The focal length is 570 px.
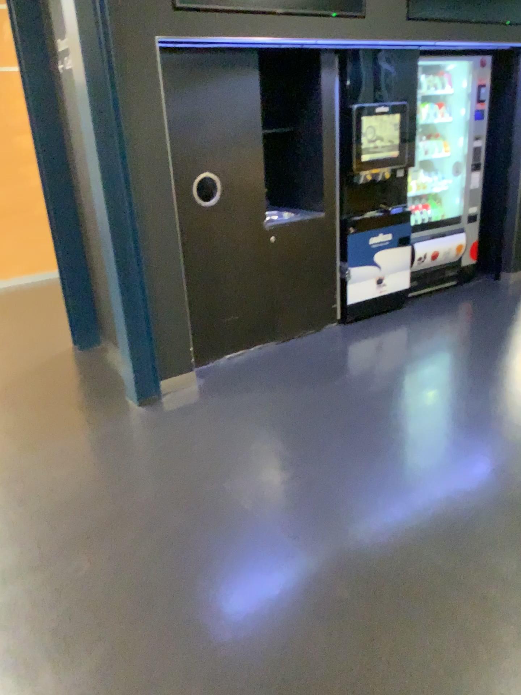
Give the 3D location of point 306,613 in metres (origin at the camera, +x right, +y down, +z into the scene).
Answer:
(0.15, 0.87, 1.81)

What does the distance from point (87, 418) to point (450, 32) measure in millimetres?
3365

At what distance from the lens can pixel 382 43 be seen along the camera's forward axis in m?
3.49

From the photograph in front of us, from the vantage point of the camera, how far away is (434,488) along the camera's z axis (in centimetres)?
238

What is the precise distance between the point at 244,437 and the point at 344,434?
0.50 metres

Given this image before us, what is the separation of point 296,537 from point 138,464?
0.90m

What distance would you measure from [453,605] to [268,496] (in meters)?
0.84

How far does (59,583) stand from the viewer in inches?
78.6

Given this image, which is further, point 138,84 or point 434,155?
point 434,155

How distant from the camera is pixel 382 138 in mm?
3975

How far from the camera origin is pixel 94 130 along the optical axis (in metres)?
2.75

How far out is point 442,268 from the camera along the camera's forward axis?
16.3ft

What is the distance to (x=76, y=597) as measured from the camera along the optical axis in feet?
6.35

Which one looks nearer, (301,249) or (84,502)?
(84,502)

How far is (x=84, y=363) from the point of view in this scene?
12.7 ft

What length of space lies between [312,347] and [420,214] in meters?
1.70

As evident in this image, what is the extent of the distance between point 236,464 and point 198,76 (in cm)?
211

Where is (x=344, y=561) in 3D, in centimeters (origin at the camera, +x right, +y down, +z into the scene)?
(30, 78, 202)

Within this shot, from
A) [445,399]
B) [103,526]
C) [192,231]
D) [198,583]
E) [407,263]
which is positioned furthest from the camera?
[407,263]

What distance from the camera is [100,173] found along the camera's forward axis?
2797 millimetres

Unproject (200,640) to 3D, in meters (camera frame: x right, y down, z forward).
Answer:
(-0.18, 0.92, 1.74)

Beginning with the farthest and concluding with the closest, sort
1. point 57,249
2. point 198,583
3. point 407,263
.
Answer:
1. point 407,263
2. point 57,249
3. point 198,583

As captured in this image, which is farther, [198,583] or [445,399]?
[445,399]
